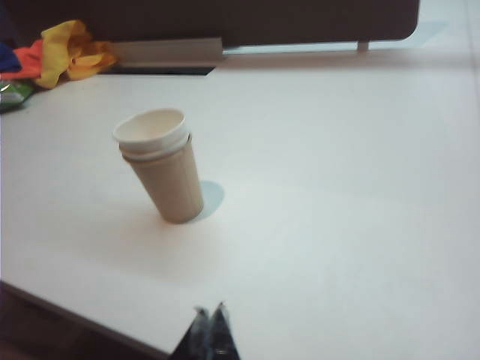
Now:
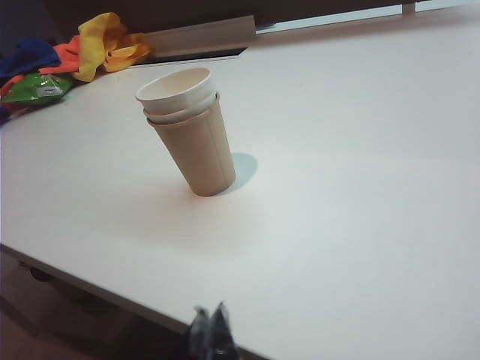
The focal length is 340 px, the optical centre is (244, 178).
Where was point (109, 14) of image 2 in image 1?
[75, 22]
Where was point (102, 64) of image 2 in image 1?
[65, 71]
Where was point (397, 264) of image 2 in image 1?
[340, 295]
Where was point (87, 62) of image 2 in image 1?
[50, 69]
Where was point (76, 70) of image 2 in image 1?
[38, 76]
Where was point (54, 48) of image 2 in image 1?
[14, 52]
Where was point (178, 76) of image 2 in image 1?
[153, 114]
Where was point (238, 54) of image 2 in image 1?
[205, 74]
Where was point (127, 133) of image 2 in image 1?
[95, 152]
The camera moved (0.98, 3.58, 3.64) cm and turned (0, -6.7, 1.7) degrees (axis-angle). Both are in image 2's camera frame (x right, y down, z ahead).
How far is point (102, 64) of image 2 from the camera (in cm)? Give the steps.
Match in image 1: (65, 71)
Lens distortion: small
Without the rotation = (65, 71) rotated by (0, 6.7, -1.7) degrees = (110, 81)
Shift in y = 81 − 64 = 17 px
Pixels from centre = 81 − 178 = -97 px
Depth = (focal length × move down − pixels from centre × move ahead) / shift = (340 × 3.58 − (-97) × 3.64) / 17 = (1217.2 − (-353.08)) / 17 = 1570.28 / 17 = 92.4 cm
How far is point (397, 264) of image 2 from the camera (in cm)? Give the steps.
Match in image 1: (340, 295)
Lens distortion: small
Without the rotation = (340, 295) rotated by (0, 6.7, -1.7) degrees = (388, 296)
Shift in y = 296 − 264 = 32 px
Pixels from centre = 296 − 178 = 118 px
Depth = (focal length × move down − pixels from centre × move ahead) / shift = (340 × 3.58 − 118 × 3.64) / 32 = (1217.2 − 429.52) / 32 = 787.68 / 32 = 24.6 cm
